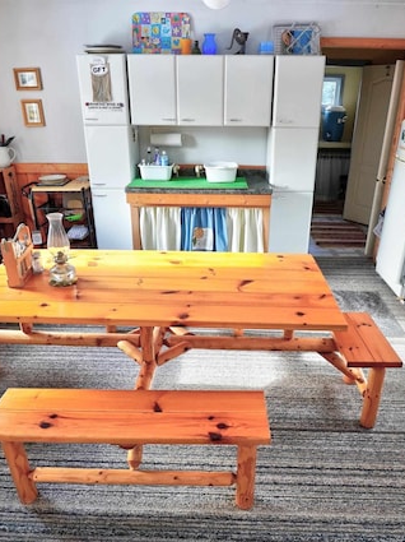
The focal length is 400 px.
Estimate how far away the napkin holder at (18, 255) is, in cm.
188.6
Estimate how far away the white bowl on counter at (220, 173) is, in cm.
361.5
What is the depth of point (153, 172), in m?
3.67
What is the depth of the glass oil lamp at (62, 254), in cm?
193.3
